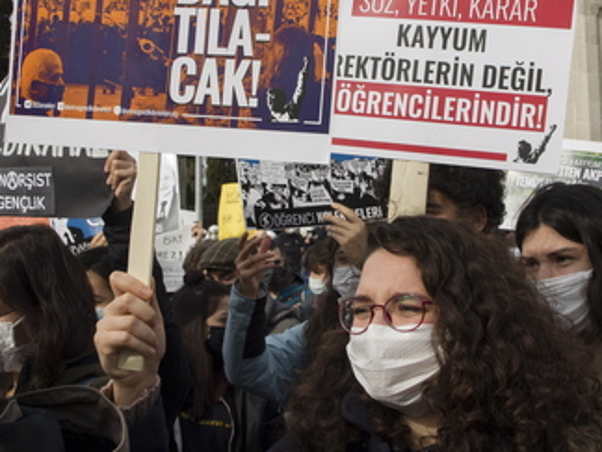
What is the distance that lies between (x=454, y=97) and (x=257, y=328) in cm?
140

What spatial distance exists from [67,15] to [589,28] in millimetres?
27224

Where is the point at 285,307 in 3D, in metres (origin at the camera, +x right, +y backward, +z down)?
(-0.09, -6.65, 0.49)

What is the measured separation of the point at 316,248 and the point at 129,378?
4.64 m

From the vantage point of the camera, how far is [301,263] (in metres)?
9.13

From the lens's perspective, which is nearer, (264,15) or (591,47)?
(264,15)

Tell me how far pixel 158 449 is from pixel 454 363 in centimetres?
67

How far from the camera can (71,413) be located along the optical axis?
2138 mm

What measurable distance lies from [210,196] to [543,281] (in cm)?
2614

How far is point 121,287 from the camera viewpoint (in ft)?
7.76

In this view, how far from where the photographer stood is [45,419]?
6.61 feet

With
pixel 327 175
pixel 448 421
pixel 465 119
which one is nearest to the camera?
pixel 448 421

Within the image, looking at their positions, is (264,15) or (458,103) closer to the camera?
(264,15)

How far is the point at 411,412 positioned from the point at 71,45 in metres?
1.33

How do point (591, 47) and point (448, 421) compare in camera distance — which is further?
point (591, 47)

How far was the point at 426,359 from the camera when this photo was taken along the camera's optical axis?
97.8 inches

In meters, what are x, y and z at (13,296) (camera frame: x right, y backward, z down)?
(-0.86, -3.35, 0.21)

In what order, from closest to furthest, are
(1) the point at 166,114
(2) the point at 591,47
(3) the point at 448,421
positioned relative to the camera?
(3) the point at 448,421, (1) the point at 166,114, (2) the point at 591,47

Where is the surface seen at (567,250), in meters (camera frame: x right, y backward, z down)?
(0.83, -3.36, 0.07)

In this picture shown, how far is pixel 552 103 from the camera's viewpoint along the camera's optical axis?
4.90 m

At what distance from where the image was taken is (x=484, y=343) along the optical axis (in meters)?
2.47

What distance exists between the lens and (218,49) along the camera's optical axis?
2959 mm

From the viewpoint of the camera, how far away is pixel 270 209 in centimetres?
659
